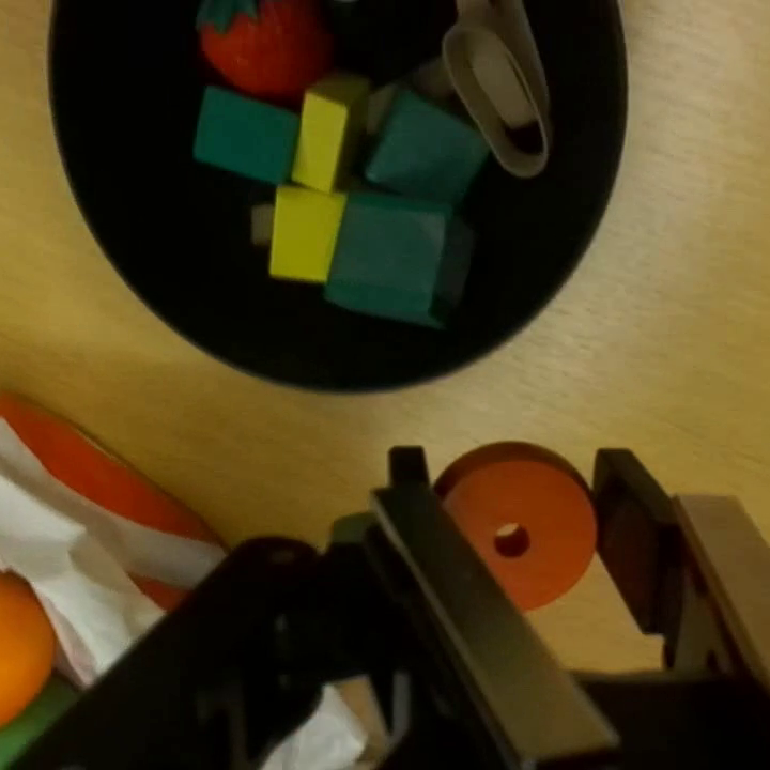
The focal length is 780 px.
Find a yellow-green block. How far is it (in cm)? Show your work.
Pixel: (337, 97)
Opposite edges: (319, 190), (341, 73)
Size in pixels = √((341 − 319)² + (190 − 73)²) = 119 px
Physical size ≈ 4.0 cm
Distance from the camera = focal length × physical size ÷ size in pixels = 780 × 4.0 ÷ 119 = 26.2 cm
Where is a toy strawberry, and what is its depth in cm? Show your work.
Pixel: (265, 35)
Opposite edges: (203, 51), (332, 51)
Size in pixels = 332 − 203 = 129 px
Physical size ≈ 4.1 cm
Distance from the camera = focal length × physical size ÷ size in pixels = 780 × 4.1 ÷ 129 = 24.8 cm
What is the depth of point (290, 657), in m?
0.11
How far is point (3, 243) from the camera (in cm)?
33.2
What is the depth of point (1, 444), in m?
0.33
